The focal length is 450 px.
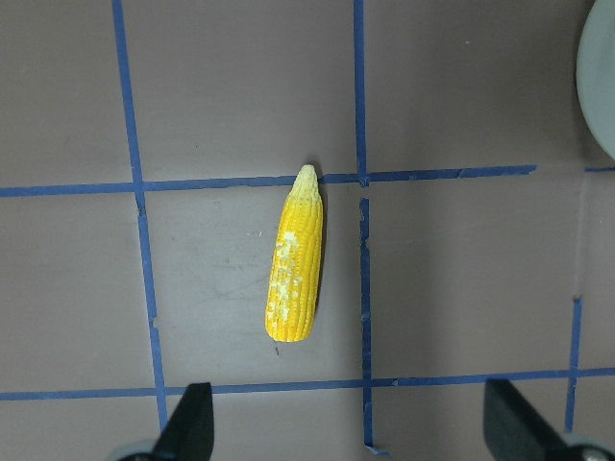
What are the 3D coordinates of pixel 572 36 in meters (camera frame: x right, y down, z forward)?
(0.264, -0.198, 0.446)

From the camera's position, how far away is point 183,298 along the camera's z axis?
497 mm

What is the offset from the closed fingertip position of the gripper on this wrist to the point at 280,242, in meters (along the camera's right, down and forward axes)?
(-0.043, -0.047, 0.287)

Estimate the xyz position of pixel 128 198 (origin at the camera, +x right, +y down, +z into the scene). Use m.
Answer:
(-0.194, -0.036, 0.475)

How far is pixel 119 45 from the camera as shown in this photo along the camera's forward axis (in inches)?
17.51

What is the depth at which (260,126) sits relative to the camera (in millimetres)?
462

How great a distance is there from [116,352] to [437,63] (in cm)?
47.0

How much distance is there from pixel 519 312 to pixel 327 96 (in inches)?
12.62

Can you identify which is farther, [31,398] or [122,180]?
[31,398]

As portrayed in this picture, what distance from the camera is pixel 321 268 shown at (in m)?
0.492

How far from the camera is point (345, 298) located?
19.63 inches

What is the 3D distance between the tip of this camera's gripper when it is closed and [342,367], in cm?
36.8

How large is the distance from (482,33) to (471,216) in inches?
7.32

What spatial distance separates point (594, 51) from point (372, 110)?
21.8 cm

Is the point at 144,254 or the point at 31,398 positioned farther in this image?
the point at 31,398

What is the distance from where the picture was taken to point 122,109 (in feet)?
1.498

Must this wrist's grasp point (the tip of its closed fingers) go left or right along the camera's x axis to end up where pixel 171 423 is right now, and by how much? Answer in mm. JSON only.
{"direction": "left", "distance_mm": 50}

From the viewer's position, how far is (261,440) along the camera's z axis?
0.531 meters

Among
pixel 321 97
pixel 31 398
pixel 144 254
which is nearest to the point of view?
pixel 321 97

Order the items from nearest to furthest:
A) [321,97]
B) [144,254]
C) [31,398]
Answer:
1. [321,97]
2. [144,254]
3. [31,398]

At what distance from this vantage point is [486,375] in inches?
20.37

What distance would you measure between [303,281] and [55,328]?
29.2cm

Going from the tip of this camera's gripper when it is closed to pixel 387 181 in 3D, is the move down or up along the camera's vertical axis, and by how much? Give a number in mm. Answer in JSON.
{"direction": "up", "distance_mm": 111}

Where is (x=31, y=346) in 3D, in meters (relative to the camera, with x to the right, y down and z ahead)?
(-0.318, 0.130, 0.506)

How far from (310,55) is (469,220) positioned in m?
0.241

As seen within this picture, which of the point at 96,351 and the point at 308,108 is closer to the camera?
the point at 308,108

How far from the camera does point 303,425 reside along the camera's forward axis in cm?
52.8
